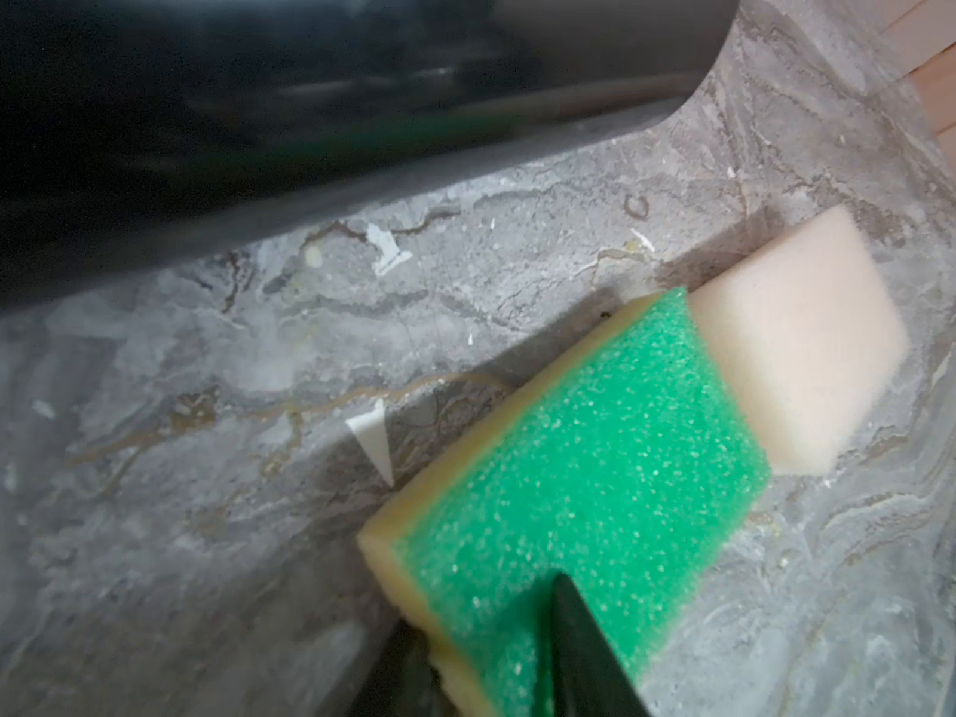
<question>If the camera moved only as far as the green-topped sponge located at [583, 466] is away, would it still fall short of the beige sponge located at [799, 348]?</question>
<answer>yes</answer>
<question>Would sliding the green-topped sponge located at [583, 466] a little rightward in the image bring it nearer to the beige sponge located at [799, 348]?</question>
<answer>yes</answer>
<question>Shifting my gaze from the beige sponge located at [799, 348] to the green-topped sponge located at [583, 466] in this shot, do my eyes move right or left?</question>
<answer>left</answer>
<question>Measuring in pixels up from the bottom edge of the photo, is the green-topped sponge located at [583, 466] at a lesser height than the beige sponge located at [799, 348]?</question>
<answer>yes</answer>
